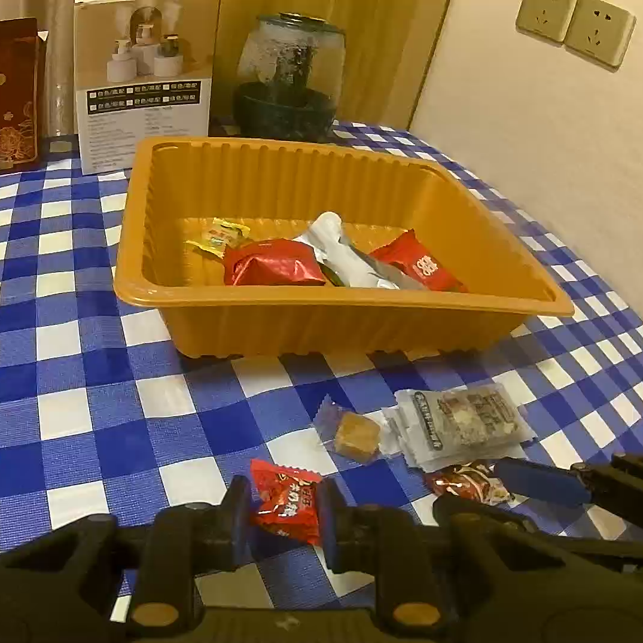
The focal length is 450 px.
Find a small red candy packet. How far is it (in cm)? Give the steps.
Position in the image: (286, 500)
Edges: (283, 535), (286, 466)
Size in pixels = sqrt((286 - 283)**2 + (535 - 466)**2) = 69 px
Real size ~ 2.6 cm
Depth = focal length * real size / size in pixels = 450 * 2.6 / 69 = 17.0 cm
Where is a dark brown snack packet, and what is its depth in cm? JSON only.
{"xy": [469, 482], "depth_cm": 20.7}
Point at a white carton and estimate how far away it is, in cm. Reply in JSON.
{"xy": [146, 90], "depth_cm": 34.4}
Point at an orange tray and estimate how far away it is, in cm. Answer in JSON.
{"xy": [334, 323], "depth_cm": 23.6}
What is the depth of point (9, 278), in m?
0.266
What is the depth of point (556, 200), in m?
0.473
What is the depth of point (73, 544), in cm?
8.0
